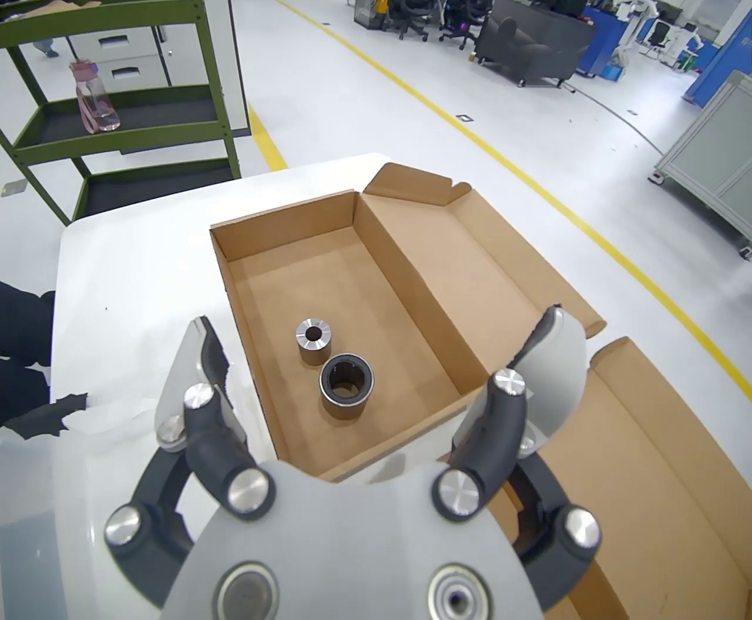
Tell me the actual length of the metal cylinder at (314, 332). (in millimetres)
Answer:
55 mm
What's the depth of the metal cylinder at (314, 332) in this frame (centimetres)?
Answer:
31.0 cm
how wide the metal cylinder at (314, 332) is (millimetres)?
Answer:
35 mm
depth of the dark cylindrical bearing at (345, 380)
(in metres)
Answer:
0.296 m
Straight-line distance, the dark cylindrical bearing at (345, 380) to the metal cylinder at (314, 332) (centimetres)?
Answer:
6.2 cm
